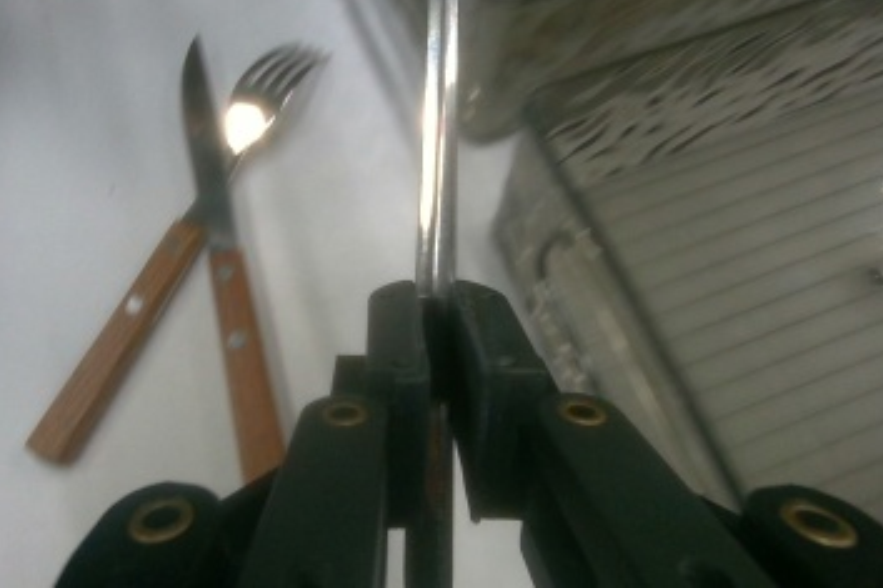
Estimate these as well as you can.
**Question:** the wooden handle located at (58, 436), width
Give it in millimeters.
**Answer:** 15 millimetres.

**Question:** what length is the wooden handle located at (58, 436)
Give it in millimeters.
**Answer:** 97 millimetres.

**Question:** Give me the range from the camera to the wooden handle located at (58, 436). Give it in millimeters.
**Answer:** 187 millimetres.

